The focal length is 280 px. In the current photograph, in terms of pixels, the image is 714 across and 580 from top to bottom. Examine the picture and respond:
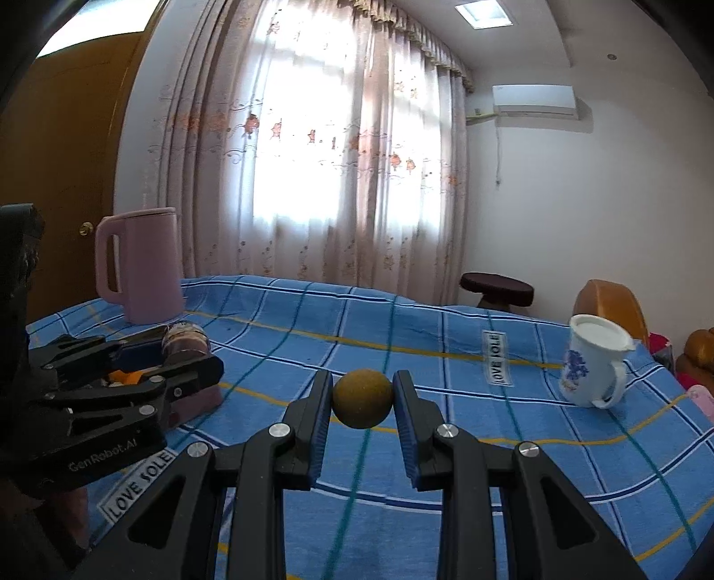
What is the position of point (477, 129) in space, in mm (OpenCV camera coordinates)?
(1129, -1712, 2050)

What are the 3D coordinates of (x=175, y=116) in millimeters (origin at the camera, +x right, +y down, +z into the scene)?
(-724, -747, 689)

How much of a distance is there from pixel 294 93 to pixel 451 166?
4.916 ft

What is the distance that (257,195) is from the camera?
1.076 meters

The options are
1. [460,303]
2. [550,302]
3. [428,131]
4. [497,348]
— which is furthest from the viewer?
[460,303]

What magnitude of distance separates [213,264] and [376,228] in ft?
3.206

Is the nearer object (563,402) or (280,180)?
(563,402)

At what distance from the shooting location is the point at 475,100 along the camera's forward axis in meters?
1.940

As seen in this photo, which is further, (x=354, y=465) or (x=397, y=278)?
(x=397, y=278)

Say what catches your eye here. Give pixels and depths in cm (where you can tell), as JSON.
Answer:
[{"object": "white mug", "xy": [594, 361]}, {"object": "round brownish-yellow fruit", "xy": [363, 398], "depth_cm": 10.5}]

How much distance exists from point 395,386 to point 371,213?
5.095 ft

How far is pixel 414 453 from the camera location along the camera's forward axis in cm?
7.1

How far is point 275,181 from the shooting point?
1.123 meters

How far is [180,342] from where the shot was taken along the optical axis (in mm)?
135

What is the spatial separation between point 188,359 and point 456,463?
14.3 cm

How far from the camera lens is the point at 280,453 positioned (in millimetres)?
70

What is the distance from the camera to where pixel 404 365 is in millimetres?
345

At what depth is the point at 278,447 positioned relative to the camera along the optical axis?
2.77 inches
